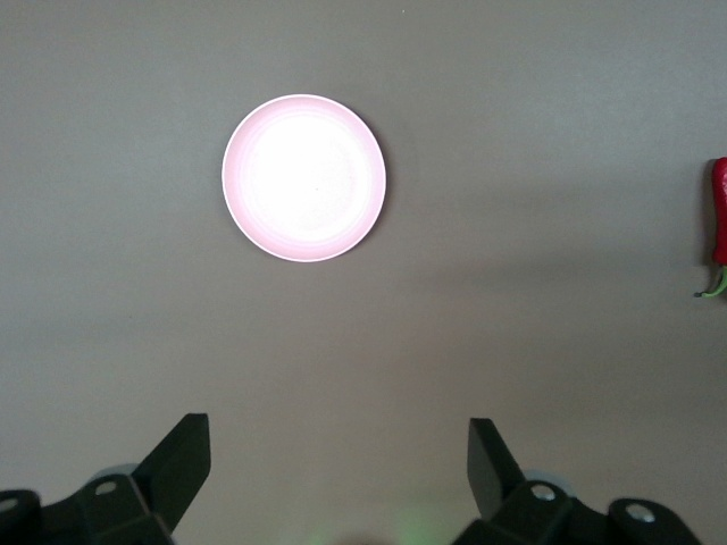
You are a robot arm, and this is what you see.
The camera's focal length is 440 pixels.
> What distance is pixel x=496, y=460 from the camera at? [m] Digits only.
0.120
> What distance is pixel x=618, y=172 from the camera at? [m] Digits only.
0.544
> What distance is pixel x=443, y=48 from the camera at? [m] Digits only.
0.514
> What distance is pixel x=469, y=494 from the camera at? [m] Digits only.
0.652
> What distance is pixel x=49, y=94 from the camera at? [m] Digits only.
0.532
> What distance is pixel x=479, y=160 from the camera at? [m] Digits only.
0.544
